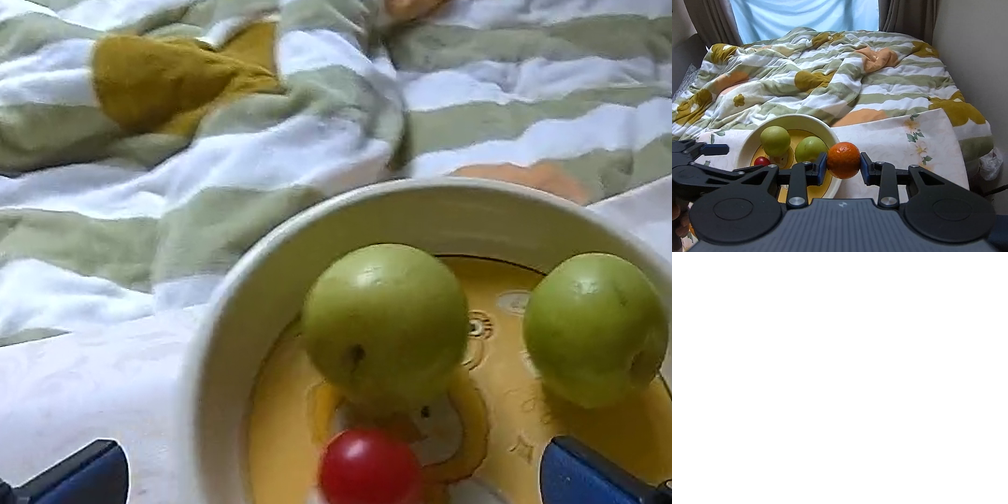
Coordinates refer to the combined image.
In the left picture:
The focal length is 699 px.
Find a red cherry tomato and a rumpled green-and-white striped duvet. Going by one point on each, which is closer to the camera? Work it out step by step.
Red cherry tomato: at (368, 476), depth: about 20.0 cm
Rumpled green-and-white striped duvet: at (53, 38), depth: about 57.7 cm
Compare the depths: 20.0 < 57.7
Closer: red cherry tomato
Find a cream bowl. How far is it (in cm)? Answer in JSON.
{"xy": [240, 281], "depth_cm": 23.1}
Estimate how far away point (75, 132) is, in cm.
55.7
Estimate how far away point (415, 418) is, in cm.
23.7
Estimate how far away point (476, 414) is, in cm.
23.9
